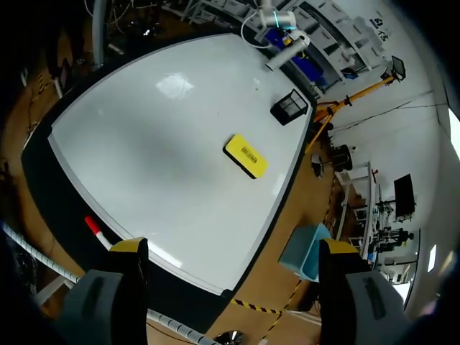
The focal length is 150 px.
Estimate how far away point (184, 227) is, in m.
0.266
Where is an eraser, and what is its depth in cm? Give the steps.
Location: (246, 155)
Endpoints: (228, 139), (263, 174)
Apparent size = sqrt((263 - 228)**2 + (174 - 139)**2) = 49 px
True size ~ 11.5 cm
Distance from the camera = focal length * true size / apparent size = 150 * 11.5 / 49 = 35.2 cm
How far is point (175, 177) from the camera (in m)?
0.279
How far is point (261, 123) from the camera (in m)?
0.432
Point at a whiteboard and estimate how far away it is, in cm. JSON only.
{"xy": [166, 144], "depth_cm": 28.3}
